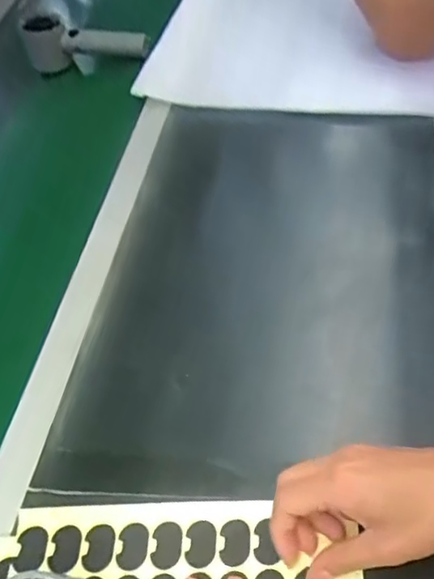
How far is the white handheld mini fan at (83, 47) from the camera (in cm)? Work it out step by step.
Edge pixels: (23, 43), (150, 43)
Real span ~ 16.4 cm
Span in pixels = 150 - 23 = 127 px
Focal length ~ 580 px
Depth = focal length * real span / span in pixels = 580 * 16.4 / 127 = 74.9 cm
